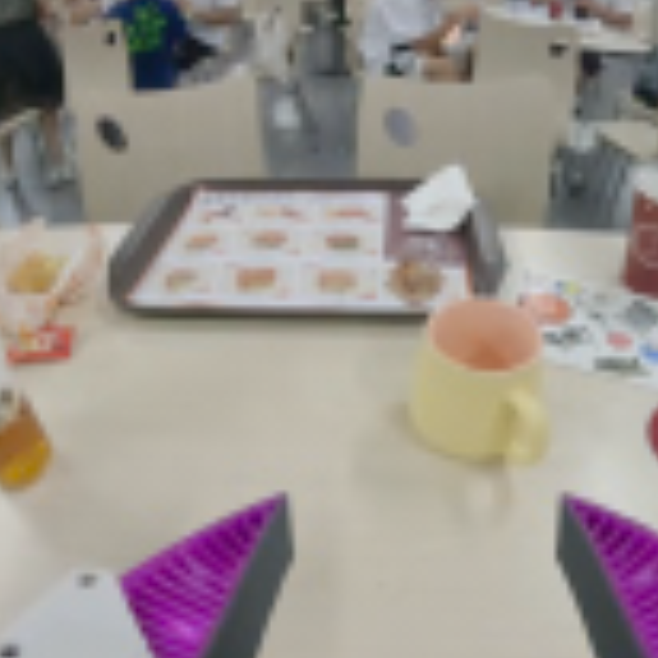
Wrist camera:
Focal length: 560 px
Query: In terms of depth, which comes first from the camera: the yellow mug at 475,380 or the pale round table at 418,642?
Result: the pale round table
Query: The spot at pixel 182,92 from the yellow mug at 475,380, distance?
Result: about 75.1 cm
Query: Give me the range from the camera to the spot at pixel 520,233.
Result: about 65.8 cm
